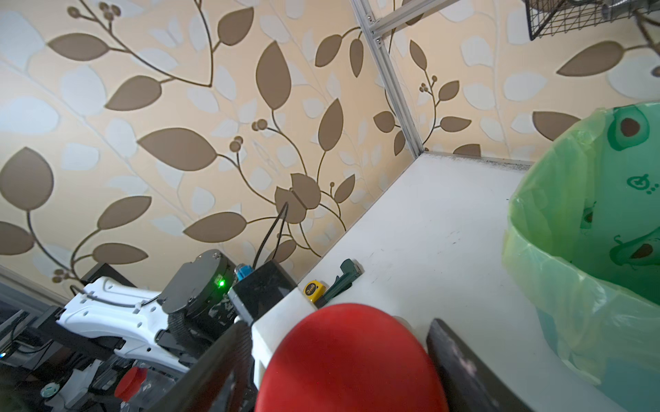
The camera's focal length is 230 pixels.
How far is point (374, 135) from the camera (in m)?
0.813
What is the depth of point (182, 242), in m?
0.618
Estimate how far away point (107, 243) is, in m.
0.545
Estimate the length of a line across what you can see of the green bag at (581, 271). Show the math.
True span ≈ 23.6 cm
Edge pixels: (581, 121), (581, 376)
Apparent span = 376 - 121 = 255 px
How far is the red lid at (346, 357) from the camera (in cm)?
7.8
